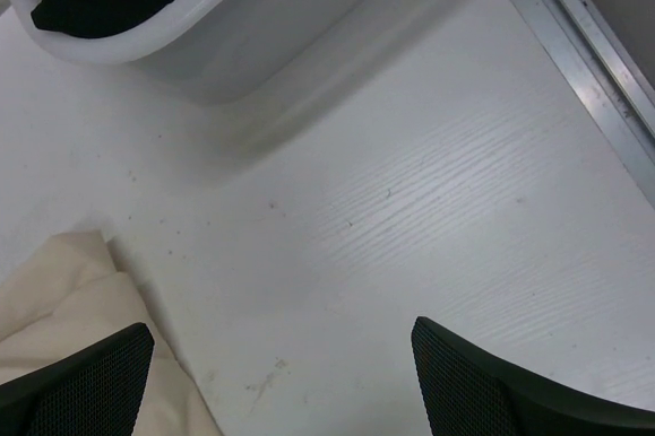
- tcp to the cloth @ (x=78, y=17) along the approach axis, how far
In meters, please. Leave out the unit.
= 0.193
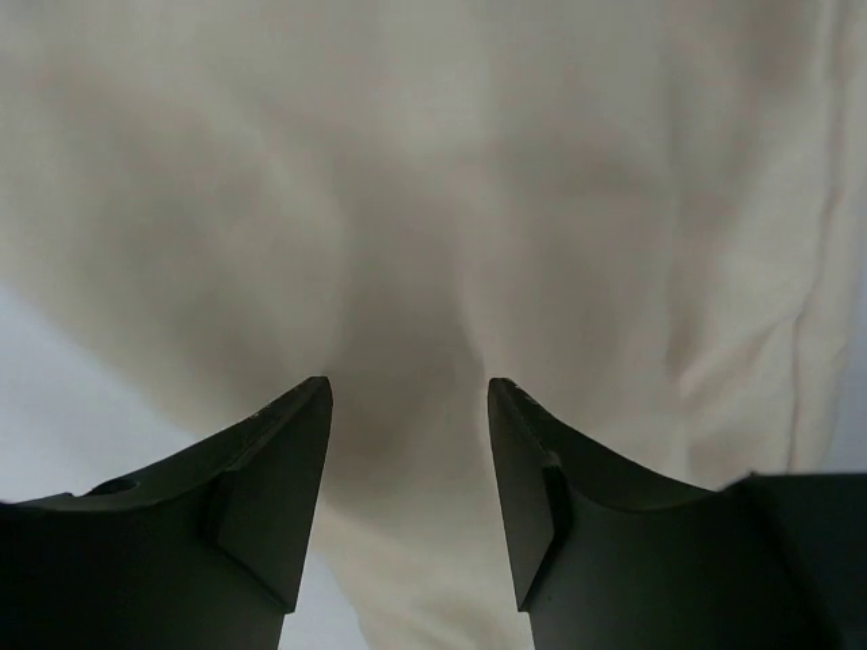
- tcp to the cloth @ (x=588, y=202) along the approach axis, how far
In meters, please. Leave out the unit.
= 0.048
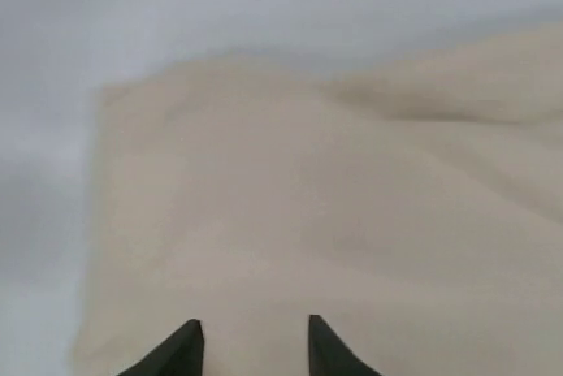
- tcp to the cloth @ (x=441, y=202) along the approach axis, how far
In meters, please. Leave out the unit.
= 0.143
